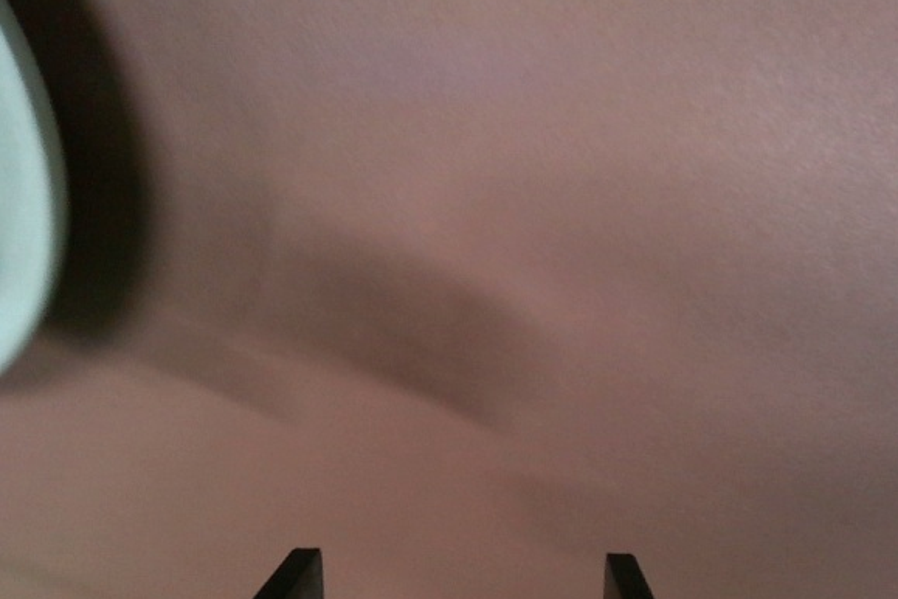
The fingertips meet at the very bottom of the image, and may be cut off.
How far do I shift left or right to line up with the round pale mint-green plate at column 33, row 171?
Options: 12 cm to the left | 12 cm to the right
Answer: 12 cm to the left
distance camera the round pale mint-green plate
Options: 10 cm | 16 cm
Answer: 16 cm
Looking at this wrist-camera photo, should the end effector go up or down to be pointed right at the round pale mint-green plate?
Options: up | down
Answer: up
